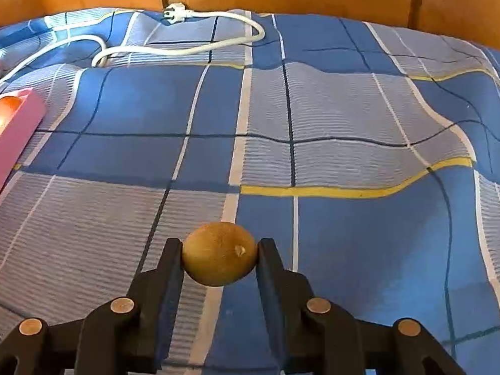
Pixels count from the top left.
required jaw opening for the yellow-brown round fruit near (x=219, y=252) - 28 mm.
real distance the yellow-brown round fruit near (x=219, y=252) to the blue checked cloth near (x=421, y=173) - 155 mm.
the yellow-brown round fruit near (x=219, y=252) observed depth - 106 mm.
